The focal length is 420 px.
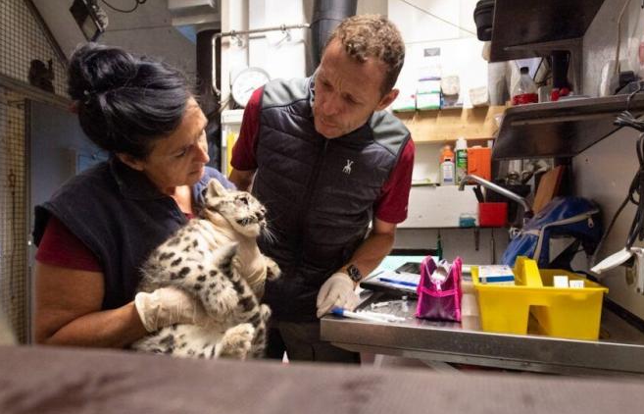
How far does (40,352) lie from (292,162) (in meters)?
1.07

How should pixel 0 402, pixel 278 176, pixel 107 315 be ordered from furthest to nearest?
1. pixel 278 176
2. pixel 107 315
3. pixel 0 402

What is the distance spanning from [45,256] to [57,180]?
2.69 meters

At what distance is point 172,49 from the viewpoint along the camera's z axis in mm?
3713

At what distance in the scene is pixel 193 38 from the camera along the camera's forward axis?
3.65 metres

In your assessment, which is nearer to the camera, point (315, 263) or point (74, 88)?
point (74, 88)

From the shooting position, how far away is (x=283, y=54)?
2871 mm

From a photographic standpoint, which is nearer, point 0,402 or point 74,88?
point 0,402

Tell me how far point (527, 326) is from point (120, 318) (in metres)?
0.89

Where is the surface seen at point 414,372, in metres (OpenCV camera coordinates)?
(0.05, 0.10, 0.25)

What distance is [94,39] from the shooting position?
271 cm

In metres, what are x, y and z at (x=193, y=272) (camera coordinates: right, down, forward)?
(-0.27, 0.14, 0.88)

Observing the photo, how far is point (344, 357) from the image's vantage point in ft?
4.78

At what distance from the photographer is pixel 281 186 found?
4.37 ft

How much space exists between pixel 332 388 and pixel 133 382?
4.4 inches

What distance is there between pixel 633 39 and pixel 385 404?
50.9 inches

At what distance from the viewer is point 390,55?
3.75ft

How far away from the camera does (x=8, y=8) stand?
2677 millimetres

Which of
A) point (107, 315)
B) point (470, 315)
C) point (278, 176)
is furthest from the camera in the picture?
point (278, 176)

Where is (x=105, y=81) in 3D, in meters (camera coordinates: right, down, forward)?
(-0.44, -0.26, 0.86)

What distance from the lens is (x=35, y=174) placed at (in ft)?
9.47

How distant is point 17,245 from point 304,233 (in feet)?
7.89

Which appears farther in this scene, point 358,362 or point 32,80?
point 32,80
